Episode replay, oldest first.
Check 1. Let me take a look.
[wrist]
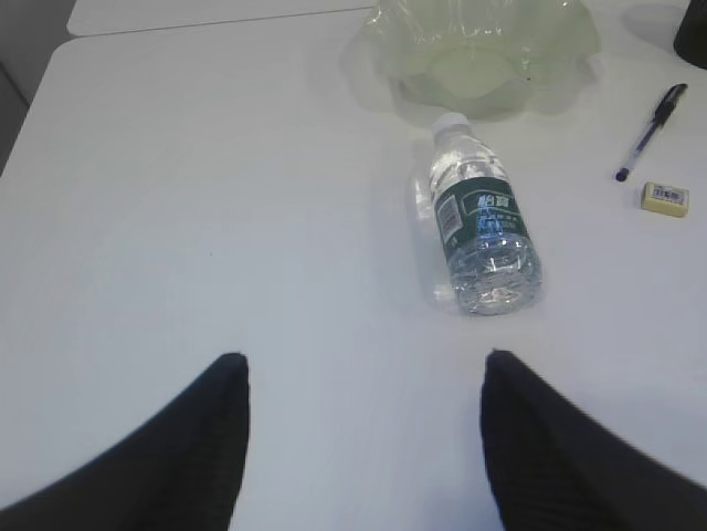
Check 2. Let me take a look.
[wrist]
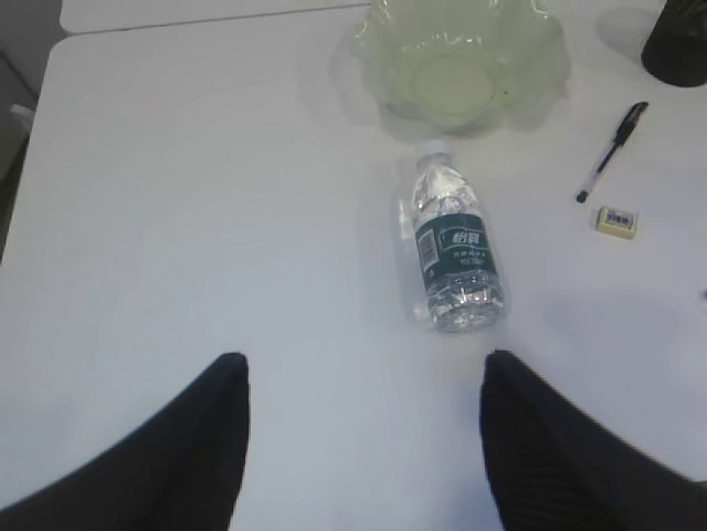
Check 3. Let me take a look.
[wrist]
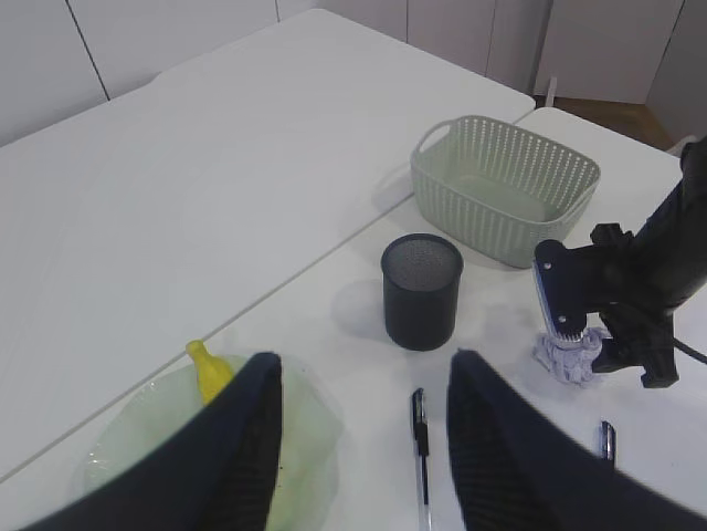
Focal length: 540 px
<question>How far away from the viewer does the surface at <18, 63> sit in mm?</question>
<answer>About 864 millimetres.</answer>
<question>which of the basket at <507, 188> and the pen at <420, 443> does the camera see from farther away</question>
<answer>The basket.</answer>
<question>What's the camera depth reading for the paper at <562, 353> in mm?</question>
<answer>About 546 millimetres.</answer>
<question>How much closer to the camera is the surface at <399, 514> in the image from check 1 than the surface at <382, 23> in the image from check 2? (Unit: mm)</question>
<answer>292 millimetres.</answer>
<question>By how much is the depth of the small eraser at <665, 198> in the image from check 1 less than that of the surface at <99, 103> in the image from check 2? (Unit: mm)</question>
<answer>172 millimetres.</answer>
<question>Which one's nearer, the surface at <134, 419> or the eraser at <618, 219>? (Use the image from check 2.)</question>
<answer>The surface at <134, 419>.</answer>
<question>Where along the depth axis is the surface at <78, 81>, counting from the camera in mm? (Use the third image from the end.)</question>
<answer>About 593 millimetres.</answer>
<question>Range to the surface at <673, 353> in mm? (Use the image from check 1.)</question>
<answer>About 363 millimetres.</answer>
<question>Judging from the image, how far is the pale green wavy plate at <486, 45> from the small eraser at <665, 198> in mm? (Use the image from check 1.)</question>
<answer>About 257 millimetres.</answer>
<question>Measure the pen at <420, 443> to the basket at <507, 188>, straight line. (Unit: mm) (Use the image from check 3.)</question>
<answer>About 388 millimetres.</answer>
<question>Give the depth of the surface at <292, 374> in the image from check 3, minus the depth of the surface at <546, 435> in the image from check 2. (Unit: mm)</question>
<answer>440 millimetres.</answer>
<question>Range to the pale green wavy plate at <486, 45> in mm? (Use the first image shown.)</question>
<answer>About 587 millimetres.</answer>
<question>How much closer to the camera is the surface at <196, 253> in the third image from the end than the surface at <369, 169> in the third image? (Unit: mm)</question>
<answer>382 millimetres.</answer>
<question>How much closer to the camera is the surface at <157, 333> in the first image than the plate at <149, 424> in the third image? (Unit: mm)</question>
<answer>127 millimetres.</answer>
